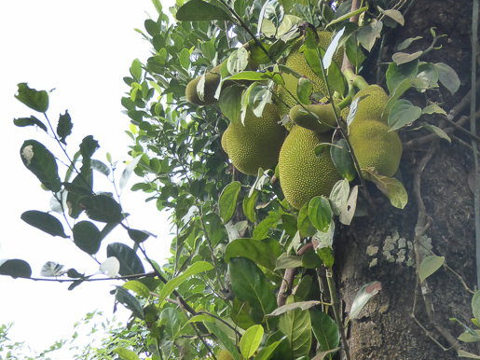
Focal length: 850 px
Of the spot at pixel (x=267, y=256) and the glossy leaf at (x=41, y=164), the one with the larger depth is the spot at pixel (x=267, y=256).
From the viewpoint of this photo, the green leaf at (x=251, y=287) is 9 ft away.
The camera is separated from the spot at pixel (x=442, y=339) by 8 ft.
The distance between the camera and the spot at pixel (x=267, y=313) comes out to 9 ft.
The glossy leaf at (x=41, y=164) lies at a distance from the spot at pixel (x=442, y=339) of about 4 ft.
